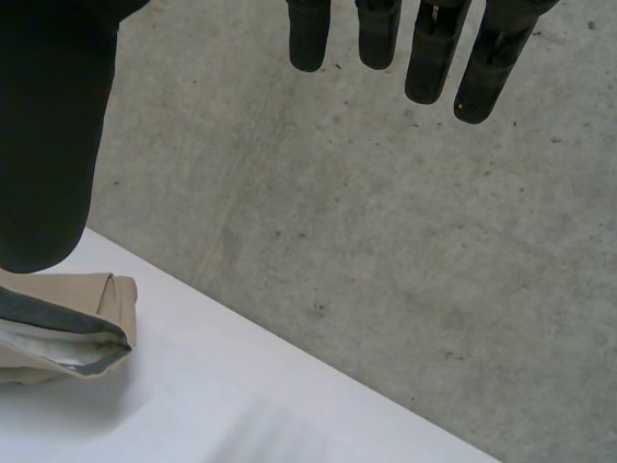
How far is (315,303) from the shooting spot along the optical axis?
693mm

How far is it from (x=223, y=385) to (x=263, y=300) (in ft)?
0.62

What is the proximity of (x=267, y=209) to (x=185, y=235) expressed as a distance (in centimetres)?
15.6

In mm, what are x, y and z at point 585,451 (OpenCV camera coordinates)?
(389, 308, 624)

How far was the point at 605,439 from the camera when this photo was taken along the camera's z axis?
2.022 feet

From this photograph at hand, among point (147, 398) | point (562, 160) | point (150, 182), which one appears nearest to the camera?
point (147, 398)

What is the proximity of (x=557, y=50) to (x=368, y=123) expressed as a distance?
10.48 inches

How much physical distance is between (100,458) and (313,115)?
51.3 centimetres

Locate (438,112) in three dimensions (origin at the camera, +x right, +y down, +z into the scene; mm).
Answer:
(186, -172, 622)

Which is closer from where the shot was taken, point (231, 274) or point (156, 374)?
point (156, 374)

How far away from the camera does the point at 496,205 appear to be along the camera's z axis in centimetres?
61.7

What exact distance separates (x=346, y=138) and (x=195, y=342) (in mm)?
372

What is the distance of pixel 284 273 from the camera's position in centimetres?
70.0

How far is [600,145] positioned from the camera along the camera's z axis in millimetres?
580

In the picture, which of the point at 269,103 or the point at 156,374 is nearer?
the point at 156,374

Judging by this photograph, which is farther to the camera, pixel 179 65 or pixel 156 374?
pixel 179 65

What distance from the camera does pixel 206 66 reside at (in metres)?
0.69

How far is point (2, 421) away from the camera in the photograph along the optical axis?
0.37m

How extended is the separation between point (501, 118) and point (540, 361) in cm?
34.8

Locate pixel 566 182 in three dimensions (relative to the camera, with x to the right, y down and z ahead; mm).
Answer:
(350, -67, 594)

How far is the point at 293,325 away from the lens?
0.71 meters

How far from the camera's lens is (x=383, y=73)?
63.4 cm

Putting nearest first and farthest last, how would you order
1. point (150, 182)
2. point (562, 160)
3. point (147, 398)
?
point (147, 398)
point (562, 160)
point (150, 182)
